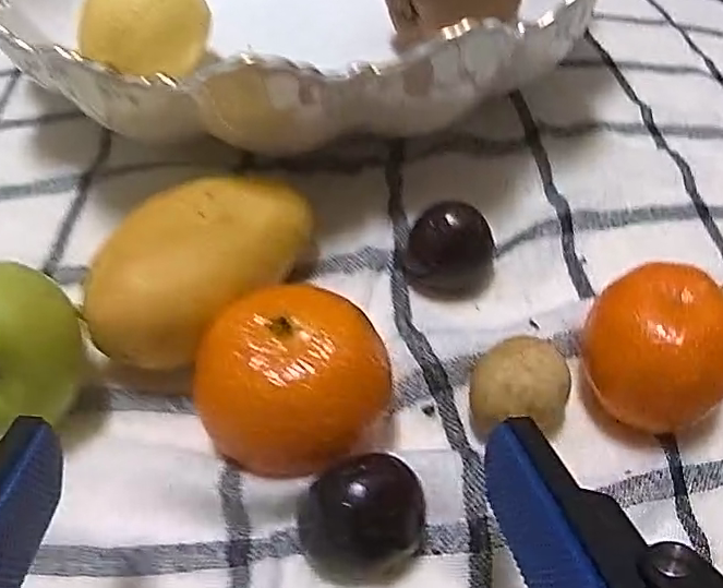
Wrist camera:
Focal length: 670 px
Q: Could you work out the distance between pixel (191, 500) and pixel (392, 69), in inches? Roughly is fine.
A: 5 in
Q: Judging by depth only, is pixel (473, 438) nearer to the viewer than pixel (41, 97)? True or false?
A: true
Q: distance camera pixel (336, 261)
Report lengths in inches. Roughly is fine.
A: 8 in
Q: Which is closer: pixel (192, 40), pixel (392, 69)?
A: pixel (392, 69)
